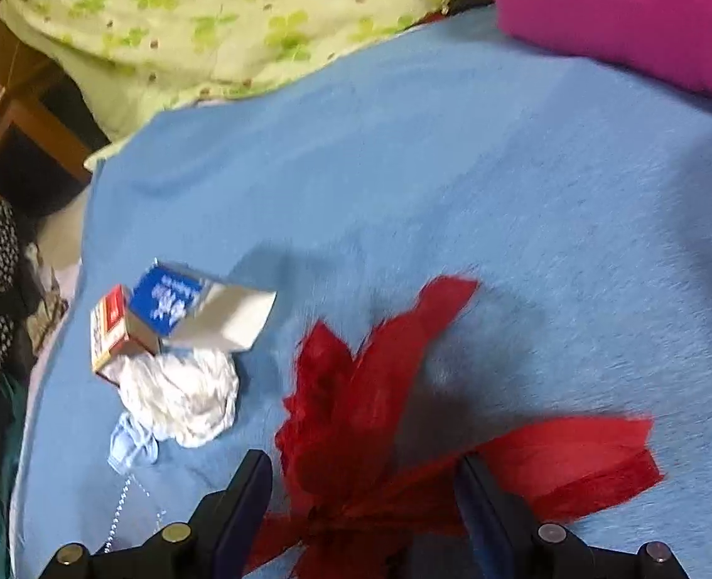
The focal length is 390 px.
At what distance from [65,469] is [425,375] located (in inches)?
14.42

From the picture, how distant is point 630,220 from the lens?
161mm

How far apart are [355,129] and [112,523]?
0.38 m

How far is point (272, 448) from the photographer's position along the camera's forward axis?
17.6 cm

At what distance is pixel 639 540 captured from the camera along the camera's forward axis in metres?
0.09

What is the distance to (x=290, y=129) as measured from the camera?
40.1cm

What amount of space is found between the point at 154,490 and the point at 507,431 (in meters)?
0.22

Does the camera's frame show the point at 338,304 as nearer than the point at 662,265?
No

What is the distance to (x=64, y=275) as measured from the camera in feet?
2.03

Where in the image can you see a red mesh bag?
(353, 477)

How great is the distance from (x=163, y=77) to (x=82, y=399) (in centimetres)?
77.8

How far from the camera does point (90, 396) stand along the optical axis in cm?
31.5

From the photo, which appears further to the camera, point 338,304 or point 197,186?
point 197,186

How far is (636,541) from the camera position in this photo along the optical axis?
0.284 feet

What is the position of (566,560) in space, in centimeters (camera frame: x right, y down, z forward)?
(4.3, 5.2, 5.4)

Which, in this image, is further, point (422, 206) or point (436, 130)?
point (436, 130)

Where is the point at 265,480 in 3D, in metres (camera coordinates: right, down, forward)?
(-0.027, 0.054, 0.100)

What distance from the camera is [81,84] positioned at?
72.4 cm
